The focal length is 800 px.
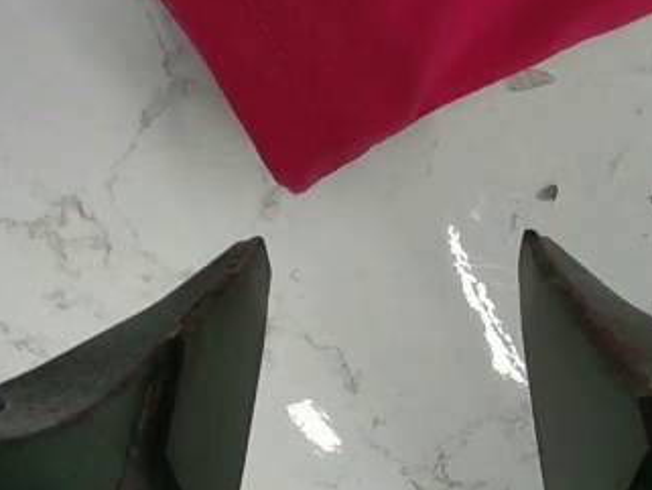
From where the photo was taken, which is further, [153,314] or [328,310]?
[328,310]

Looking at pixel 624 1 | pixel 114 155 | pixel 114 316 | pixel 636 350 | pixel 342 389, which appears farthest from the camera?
pixel 342 389

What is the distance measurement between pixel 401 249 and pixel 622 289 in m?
0.06

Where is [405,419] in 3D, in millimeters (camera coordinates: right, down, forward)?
(24, 52, 246)

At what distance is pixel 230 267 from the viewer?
0.423 ft

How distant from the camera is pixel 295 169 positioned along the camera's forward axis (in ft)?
0.56

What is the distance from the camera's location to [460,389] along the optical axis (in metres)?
0.24

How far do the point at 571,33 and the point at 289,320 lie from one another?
0.10 metres

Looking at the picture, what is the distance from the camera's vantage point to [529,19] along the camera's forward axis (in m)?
0.15

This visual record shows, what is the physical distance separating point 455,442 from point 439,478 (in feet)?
0.07

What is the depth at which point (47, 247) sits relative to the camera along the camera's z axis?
7.64 inches

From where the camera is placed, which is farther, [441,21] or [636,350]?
[441,21]

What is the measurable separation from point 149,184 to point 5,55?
0.133ft

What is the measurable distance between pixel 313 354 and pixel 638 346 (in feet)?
0.46

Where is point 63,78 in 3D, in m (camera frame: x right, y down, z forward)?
(-0.053, -0.034, 0.163)

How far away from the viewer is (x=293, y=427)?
0.25 metres

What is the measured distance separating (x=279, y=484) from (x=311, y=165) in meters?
0.13

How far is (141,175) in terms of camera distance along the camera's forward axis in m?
0.18

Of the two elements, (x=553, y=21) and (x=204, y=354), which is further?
(x=553, y=21)

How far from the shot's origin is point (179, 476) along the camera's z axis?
0.10m

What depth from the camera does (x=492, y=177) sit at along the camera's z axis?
7.27 inches

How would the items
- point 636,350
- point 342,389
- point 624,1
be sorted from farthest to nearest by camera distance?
point 342,389
point 624,1
point 636,350

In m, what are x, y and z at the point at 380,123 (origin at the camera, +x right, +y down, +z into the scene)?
(0.012, -0.026, 0.166)
